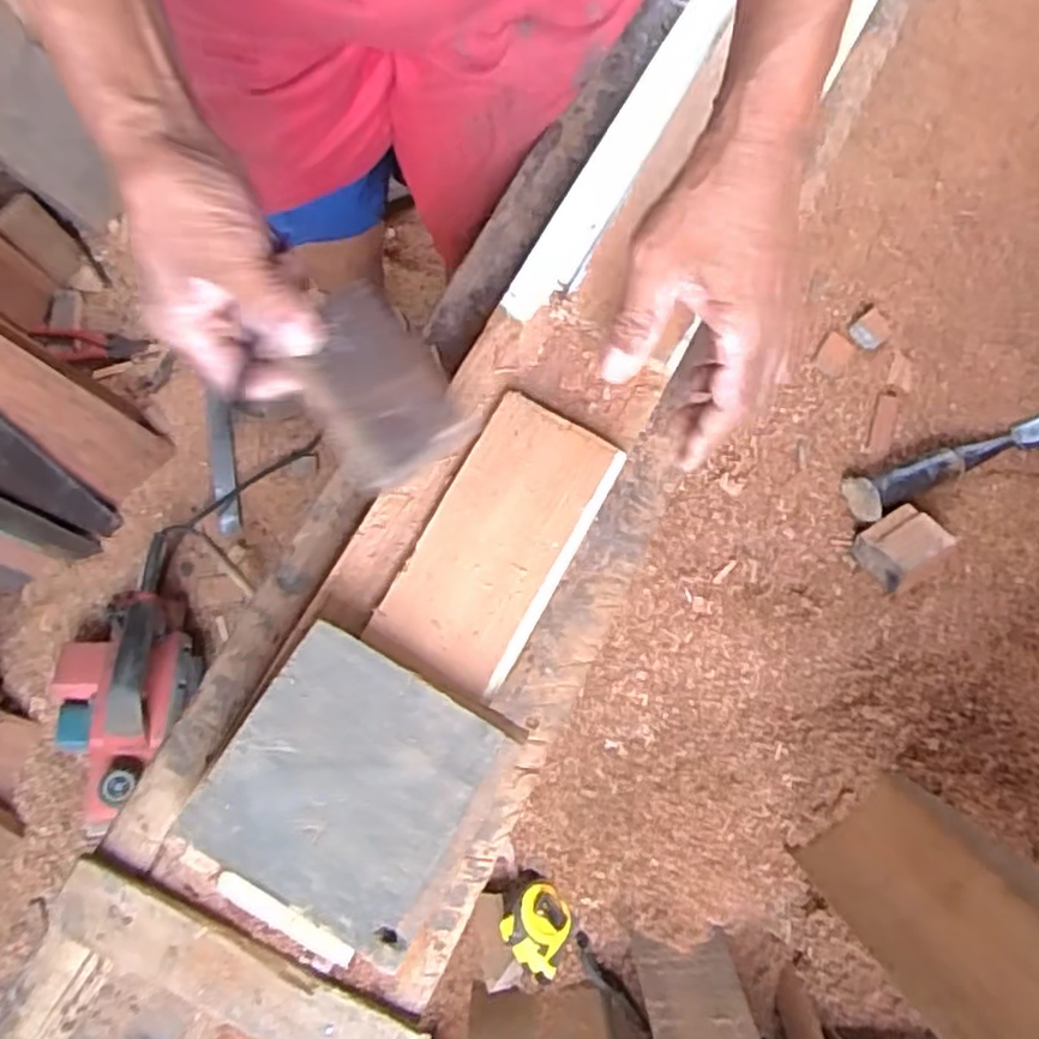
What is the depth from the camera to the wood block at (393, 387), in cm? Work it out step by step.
Opposite edges: (326, 295), (430, 464)
Physical span across the line of sight: about 9.7 cm
Apparent span = sqrt((430 - 326)^2 + (464 - 295)^2) = 198 px
Focal length: about 790 px
Distance = focal length * physical span / apparent span = 790 * 9.7 / 198 = 38.7 cm
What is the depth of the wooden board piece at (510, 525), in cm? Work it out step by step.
Opposite edges: (564, 418), (424, 669)
Physical span across the line of sight: about 14.8 cm
Apparent span = sqrt((564 - 424)^2 + (669 - 418)^2) = 287 px
Distance = focal length * physical span / apparent span = 790 * 14.8 / 287 = 40.7 cm
